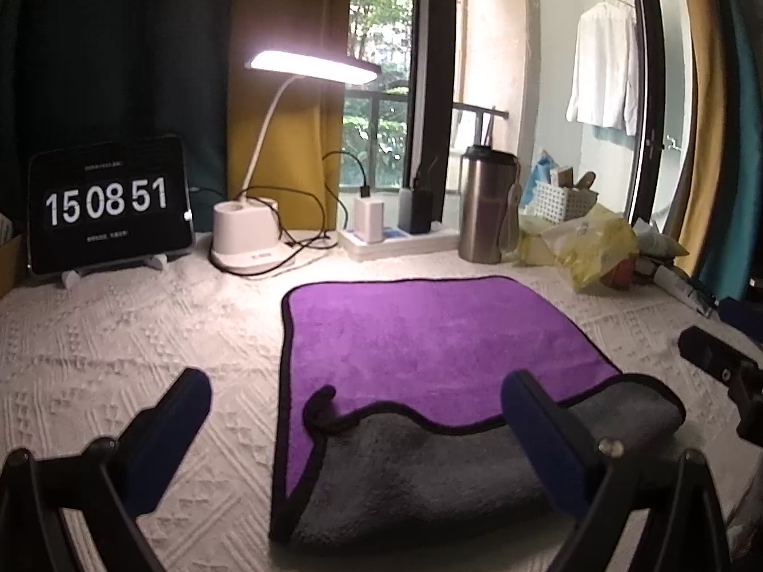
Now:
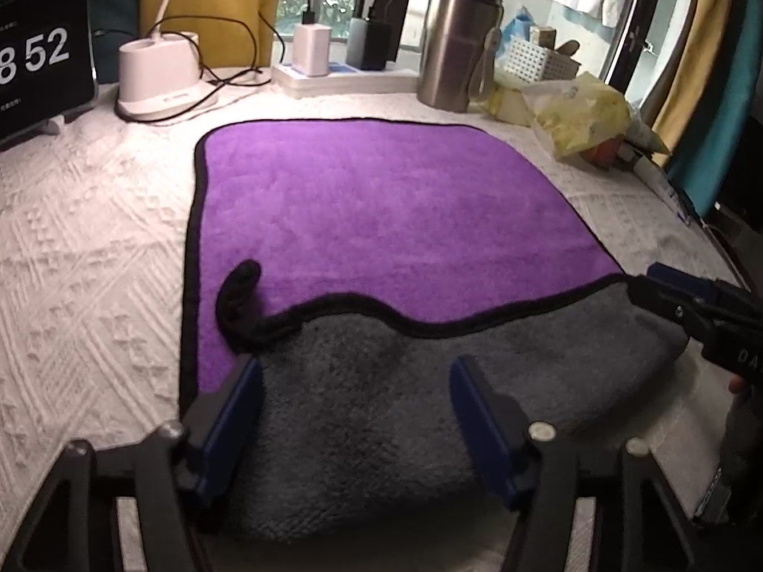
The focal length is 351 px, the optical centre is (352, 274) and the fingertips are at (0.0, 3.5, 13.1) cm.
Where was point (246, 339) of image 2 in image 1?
[323, 428]
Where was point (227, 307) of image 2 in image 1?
[311, 412]
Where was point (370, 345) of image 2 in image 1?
[401, 429]
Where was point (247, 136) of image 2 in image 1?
[321, 295]
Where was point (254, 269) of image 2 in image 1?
[331, 391]
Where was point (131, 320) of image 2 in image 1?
[239, 416]
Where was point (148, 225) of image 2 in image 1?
[249, 356]
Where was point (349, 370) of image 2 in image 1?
[387, 442]
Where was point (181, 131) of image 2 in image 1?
[269, 286]
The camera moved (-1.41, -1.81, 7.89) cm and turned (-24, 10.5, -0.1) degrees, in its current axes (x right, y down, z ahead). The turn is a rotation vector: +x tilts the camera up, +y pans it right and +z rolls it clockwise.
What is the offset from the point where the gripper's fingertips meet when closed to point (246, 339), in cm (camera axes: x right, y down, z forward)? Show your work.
Same point in image 1: (323, 428)
Lens distortion: too large to triangulate
Estimated depth: about 12.7 cm
Right of the camera: about -4.0 cm
Down from the camera: about 2.5 cm
From the fingertips = (right, down, depth) - fingertips = (-4.0, 2.5, 12.7) - (0.0, 3.5, 13.1) = (-4.0, -1.0, -0.4) cm
Between the fingers? maybe
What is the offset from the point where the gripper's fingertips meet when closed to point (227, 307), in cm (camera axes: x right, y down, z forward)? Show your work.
Same point in image 1: (311, 412)
Lens distortion: too large to triangulate
Estimated depth: about 13.8 cm
Right of the camera: about -5.2 cm
Down from the camera: about 1.4 cm
From the fingertips = (right, down, depth) - fingertips = (-5.2, 1.4, 13.8) - (0.0, 3.5, 13.1) = (-5.2, -2.1, 0.7) cm
Between the fingers? no
